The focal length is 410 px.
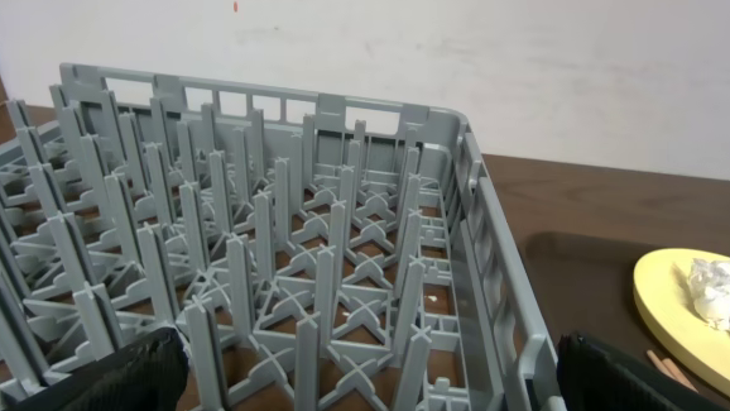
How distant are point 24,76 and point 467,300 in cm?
67.7

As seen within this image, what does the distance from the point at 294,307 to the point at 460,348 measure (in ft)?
0.393

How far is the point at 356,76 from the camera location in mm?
564

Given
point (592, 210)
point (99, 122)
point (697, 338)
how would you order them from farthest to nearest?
1. point (592, 210)
2. point (99, 122)
3. point (697, 338)

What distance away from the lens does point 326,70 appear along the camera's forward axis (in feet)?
1.841

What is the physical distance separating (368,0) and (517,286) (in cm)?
43.1

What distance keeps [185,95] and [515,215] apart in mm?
396

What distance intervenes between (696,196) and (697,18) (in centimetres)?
23.1

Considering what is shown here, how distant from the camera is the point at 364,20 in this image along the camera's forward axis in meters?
0.528

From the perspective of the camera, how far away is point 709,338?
0.321 m

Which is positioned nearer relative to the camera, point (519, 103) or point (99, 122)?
point (99, 122)

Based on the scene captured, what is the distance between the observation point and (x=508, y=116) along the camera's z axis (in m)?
0.584

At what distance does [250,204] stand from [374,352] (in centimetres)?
21.1

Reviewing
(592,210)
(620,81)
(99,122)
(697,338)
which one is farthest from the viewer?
(620,81)

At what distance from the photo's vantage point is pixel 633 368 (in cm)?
7.3

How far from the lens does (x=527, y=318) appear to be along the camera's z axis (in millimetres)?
197

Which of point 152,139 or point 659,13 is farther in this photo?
point 659,13

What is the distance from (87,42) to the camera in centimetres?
55.5

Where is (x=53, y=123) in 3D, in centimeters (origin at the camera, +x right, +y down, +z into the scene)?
(-35.0, -9.2, 45.9)

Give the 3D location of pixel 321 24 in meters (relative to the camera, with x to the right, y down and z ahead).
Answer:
(-0.056, -0.234, 0.532)

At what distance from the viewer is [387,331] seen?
11.33 inches

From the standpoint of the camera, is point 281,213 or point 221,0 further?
point 221,0

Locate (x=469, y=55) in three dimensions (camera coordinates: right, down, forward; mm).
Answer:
(138, -200, 544)
